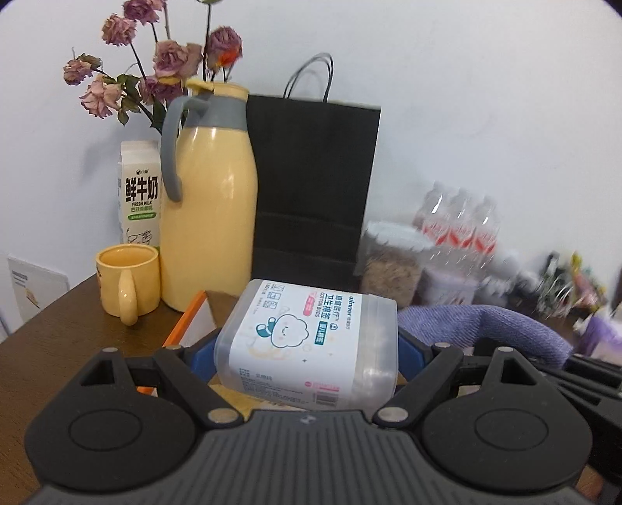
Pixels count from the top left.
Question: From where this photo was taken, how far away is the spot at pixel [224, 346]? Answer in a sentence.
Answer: Along the camera's viewing axis, the spot at pixel [224, 346] is 112mm out.

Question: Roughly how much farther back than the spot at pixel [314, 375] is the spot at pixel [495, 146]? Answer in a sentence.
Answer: How much farther the spot at pixel [495, 146] is than the spot at pixel [314, 375] from the camera: 411mm.

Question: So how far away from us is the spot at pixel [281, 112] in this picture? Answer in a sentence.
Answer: The spot at pixel [281, 112] appears at a camera distance of 434mm.

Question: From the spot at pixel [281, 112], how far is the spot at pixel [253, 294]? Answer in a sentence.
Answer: The vector from the spot at pixel [281, 112] to the spot at pixel [253, 294] has a length of 400mm.

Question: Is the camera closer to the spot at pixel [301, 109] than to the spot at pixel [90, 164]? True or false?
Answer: true

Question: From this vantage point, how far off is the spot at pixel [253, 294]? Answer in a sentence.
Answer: The spot at pixel [253, 294] lies at roughly 131mm from the camera.

